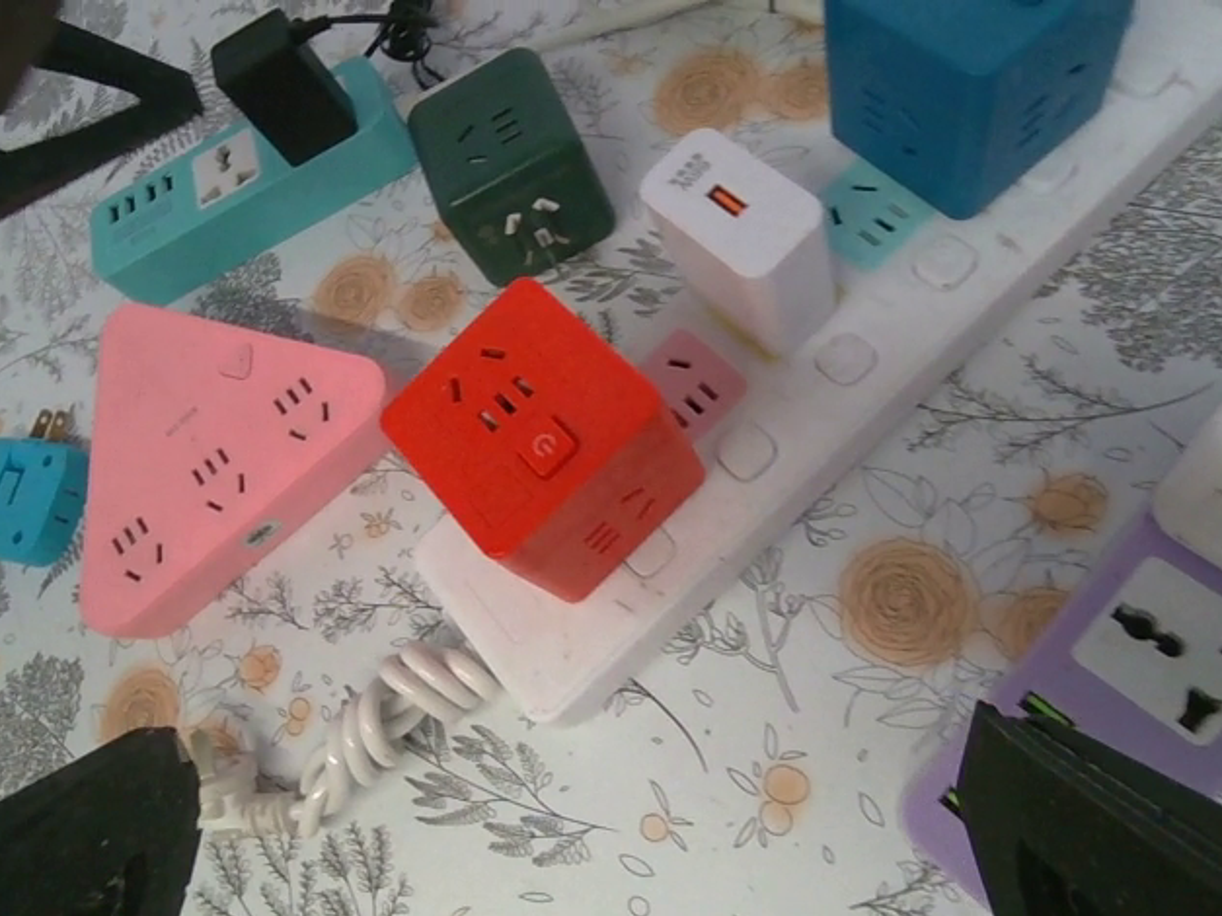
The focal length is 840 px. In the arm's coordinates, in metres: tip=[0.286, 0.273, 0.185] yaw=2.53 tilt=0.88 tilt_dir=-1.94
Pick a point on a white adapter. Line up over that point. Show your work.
White adapter: at (737, 215)
Where the gripper would land: (774, 810)
Offset right in the picture ≈ 0.013 m (measured in the arm's xy plane; from this camera angle, the point appears left of the landing spot)
Offset up in the picture ≈ 0.146 m
Picture right, in the arm's axes = (cos(yaw), sin(yaw)) = (cos(2.53), sin(2.53)) = (-0.819, 0.574)
Picture up, in the arm's axes = (-sin(yaw), cos(yaw)) = (-0.574, -0.819)
Move = offset right · picture right + offset up · picture up = 0.013 · (-0.819, 0.574) + 0.146 · (-0.574, -0.819) = (-0.094, -0.112) m
Goal = tip + move = (0.286, 0.273) + (-0.094, -0.112) = (0.192, 0.161) m
Length of the move = √((-0.094)² + (-0.112)²) = 0.146 m
Already lined up (within 0.02 m)? 0.146 ≥ 0.02, so no
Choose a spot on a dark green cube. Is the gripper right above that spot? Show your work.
Dark green cube: at (525, 209)
Where the gripper would land: (774, 810)
Offset right in the picture ≈ -0.066 m
Offset up in the picture ≈ 0.202 m
Picture right, in the arm's axes = (cos(yaw), sin(yaw)) = (cos(2.53), sin(2.53)) = (-0.819, 0.574)
Picture up, in the arm's axes = (-sin(yaw), cos(yaw)) = (-0.574, -0.819)
Move = offset right · picture right + offset up · picture up = -0.066 · (-0.819, 0.574) + 0.202 · (-0.574, -0.819) = (-0.062, -0.203) m
Goal = tip + move = (0.286, 0.273) + (-0.062, -0.203) = (0.224, 0.070) m
Length of the move = √((-0.062)² + (-0.203)²) = 0.212 m
Lined up (within 0.02 m)? 0.212 ≥ 0.02, so no
